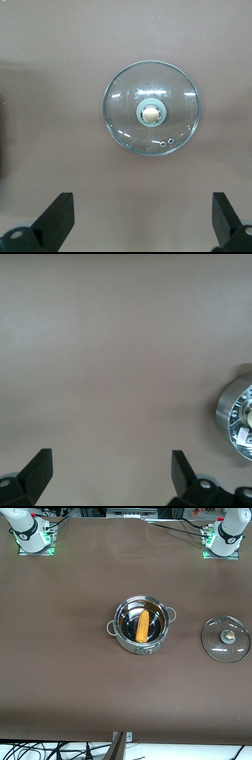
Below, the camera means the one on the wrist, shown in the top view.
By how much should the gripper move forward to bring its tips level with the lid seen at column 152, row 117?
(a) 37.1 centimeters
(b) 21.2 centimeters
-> (a)
